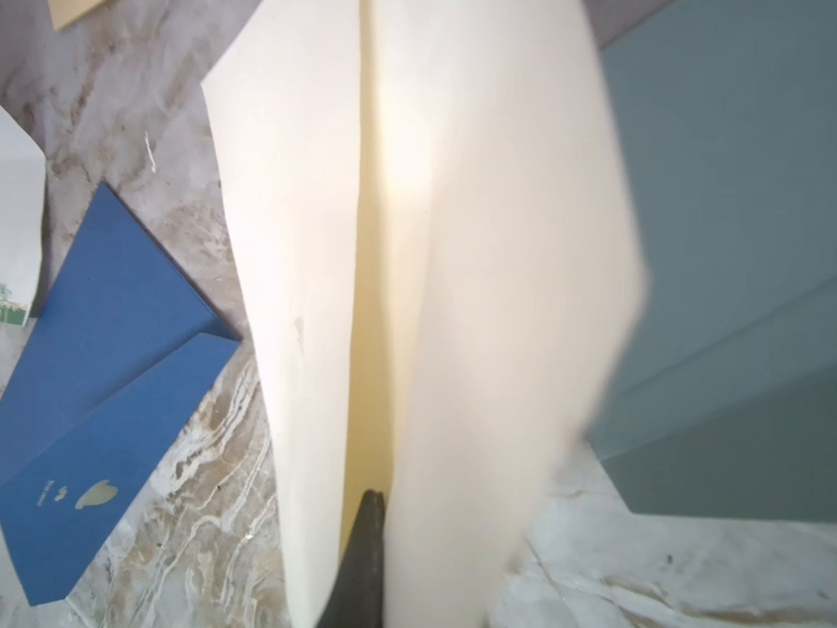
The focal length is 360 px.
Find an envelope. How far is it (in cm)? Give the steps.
Pixel: (130, 346)
Edges: (19, 579), (170, 261)
Apparent size = √((170 − 19)² + (579 − 261)²) = 352 px
Actual size ≈ 19.4 cm
Depth = focal length × actual size ÷ apparent size = 360 × 19.4 ÷ 352 = 19.8 cm
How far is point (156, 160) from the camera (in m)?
0.171
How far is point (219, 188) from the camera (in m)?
0.159
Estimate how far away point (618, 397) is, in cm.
11.8
